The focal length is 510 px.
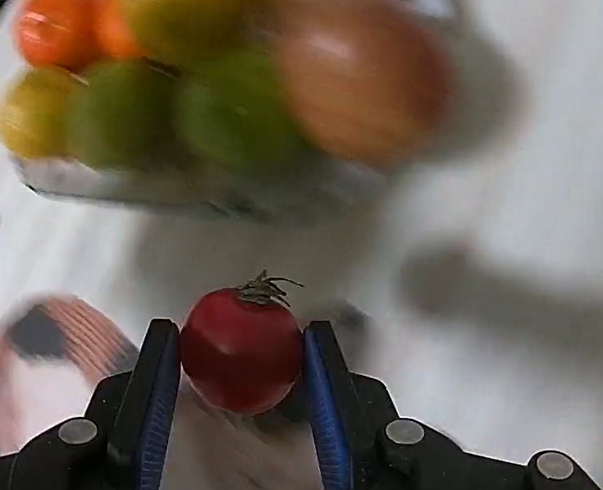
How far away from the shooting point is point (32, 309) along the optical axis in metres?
0.283

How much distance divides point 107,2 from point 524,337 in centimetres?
26.3

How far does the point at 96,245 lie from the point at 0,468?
0.222 meters

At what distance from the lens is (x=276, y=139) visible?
19.1 centimetres

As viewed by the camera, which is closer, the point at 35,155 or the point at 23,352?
the point at 35,155

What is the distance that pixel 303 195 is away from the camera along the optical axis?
22.7cm

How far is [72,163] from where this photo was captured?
0.278 m

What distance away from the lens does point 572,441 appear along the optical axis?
0.170 meters

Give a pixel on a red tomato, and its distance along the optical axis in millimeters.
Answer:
(239, 360), 118 millimeters

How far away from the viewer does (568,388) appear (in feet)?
0.577

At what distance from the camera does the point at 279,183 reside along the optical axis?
21.7 centimetres

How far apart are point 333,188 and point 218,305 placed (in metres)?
0.105

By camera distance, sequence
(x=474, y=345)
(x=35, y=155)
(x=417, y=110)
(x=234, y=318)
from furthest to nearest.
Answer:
(x=35, y=155) > (x=474, y=345) > (x=417, y=110) > (x=234, y=318)

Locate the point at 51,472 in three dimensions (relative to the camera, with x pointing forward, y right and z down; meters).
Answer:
(0.063, -0.036, 0.035)

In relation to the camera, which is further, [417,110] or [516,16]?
[516,16]

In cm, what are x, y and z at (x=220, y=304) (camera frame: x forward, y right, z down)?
(12.4, -2.0, 1.5)

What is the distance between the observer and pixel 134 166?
0.767 feet
